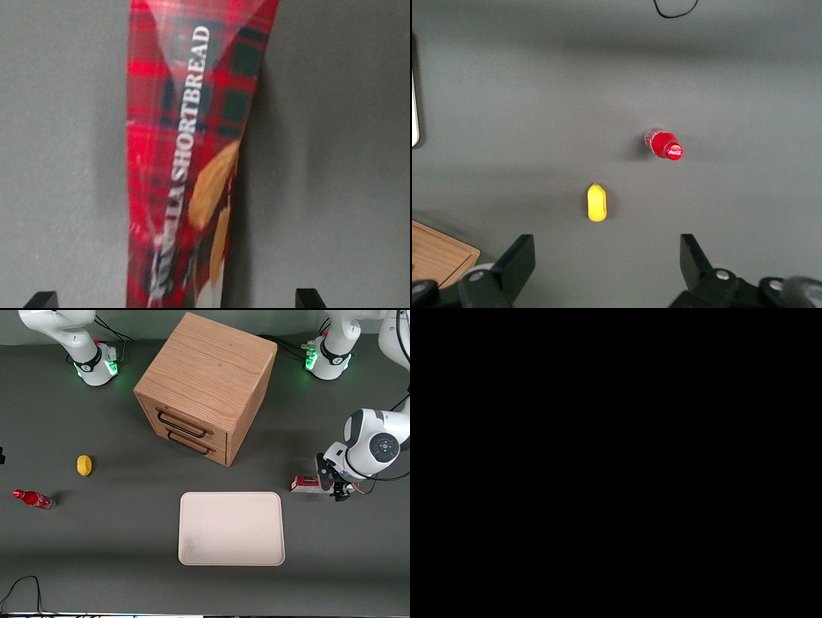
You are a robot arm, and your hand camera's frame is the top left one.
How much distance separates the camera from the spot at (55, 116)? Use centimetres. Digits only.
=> 21.3
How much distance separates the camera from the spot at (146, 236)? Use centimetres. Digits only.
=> 11.3
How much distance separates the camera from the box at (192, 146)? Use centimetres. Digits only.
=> 10.8
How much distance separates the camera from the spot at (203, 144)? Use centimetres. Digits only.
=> 10.9
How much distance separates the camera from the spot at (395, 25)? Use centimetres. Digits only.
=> 20.7
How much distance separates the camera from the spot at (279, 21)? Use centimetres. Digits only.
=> 20.7
